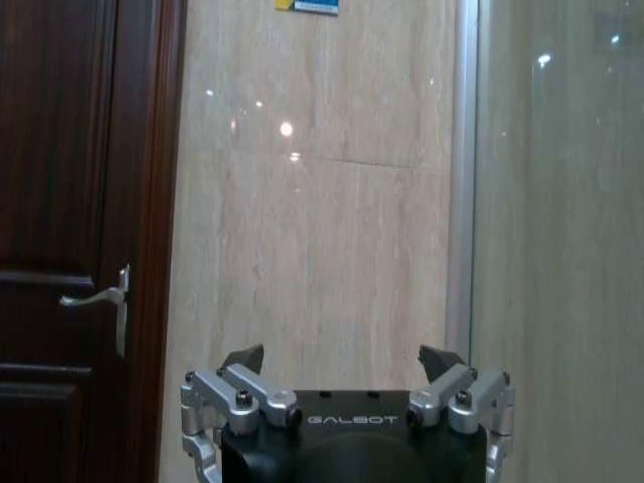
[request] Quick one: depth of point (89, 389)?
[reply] ~67.2 centimetres
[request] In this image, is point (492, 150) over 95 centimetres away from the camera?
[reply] no
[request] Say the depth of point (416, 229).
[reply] ~62.0 centimetres
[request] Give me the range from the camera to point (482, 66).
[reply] ~60.3 centimetres
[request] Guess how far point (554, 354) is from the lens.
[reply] ~62.0 centimetres
